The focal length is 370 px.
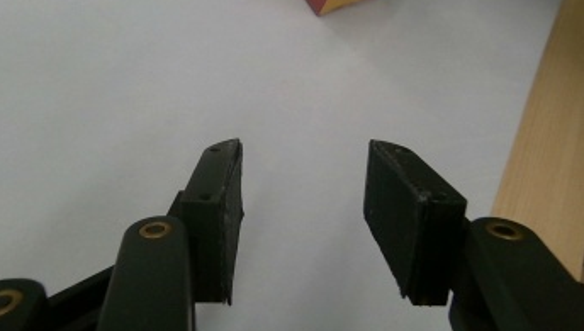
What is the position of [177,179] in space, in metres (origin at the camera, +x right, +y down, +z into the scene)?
(-0.048, 0.006, 0.152)

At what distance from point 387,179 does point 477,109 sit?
148 millimetres

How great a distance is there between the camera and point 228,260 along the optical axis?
8.1 cm

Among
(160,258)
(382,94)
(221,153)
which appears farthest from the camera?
(382,94)

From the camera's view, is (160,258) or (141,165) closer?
(160,258)

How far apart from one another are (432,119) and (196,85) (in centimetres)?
12.4

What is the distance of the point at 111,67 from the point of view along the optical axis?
16.0cm

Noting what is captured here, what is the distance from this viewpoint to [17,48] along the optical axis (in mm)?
151

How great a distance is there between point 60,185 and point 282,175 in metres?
0.091

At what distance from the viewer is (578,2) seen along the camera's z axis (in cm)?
30.9

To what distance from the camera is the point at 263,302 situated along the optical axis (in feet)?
0.478

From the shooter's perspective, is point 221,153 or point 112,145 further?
point 112,145

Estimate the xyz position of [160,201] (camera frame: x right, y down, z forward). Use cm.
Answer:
(-5.4, 1.5, 14.7)

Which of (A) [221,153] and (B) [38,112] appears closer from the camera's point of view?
(A) [221,153]

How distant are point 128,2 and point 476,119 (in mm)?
193

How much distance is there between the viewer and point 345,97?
0.191 m

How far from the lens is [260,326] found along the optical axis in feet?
0.468

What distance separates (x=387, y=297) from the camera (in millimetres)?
161

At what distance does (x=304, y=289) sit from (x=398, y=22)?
16.1cm

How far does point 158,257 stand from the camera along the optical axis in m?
0.065

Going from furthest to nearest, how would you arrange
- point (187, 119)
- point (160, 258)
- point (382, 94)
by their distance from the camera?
point (382, 94), point (187, 119), point (160, 258)

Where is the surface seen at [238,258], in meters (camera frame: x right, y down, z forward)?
(-0.022, 0.038, 0.149)

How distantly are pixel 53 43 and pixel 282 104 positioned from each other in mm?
107
